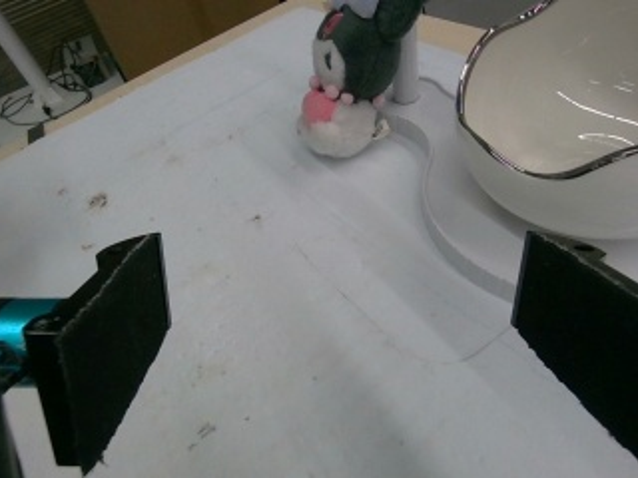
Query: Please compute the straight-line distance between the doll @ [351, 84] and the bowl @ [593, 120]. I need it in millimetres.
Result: The distance is about 141 millimetres.
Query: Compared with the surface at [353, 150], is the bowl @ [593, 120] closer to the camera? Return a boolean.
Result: True
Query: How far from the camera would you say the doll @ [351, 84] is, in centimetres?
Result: 28.6 centimetres from the camera.
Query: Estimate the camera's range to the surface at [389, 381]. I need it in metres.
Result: 0.209 metres or so.
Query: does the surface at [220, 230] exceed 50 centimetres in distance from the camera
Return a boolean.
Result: False
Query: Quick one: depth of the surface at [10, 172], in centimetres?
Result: I'd estimate 43.0 centimetres.
